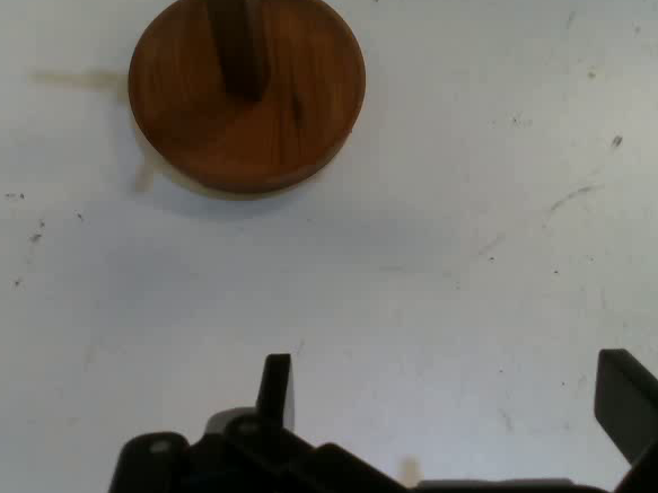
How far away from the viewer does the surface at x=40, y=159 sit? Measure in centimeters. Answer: 42.4
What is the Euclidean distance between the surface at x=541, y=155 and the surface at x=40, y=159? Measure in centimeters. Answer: 31.0
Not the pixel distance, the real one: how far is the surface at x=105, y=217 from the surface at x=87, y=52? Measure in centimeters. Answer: 12.4
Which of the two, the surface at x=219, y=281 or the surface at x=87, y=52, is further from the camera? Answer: surface at x=87, y=52
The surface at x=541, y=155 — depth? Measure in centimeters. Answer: 42.6
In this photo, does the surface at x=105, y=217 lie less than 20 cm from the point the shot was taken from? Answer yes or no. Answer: no
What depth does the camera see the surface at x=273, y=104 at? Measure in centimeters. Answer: 43.0
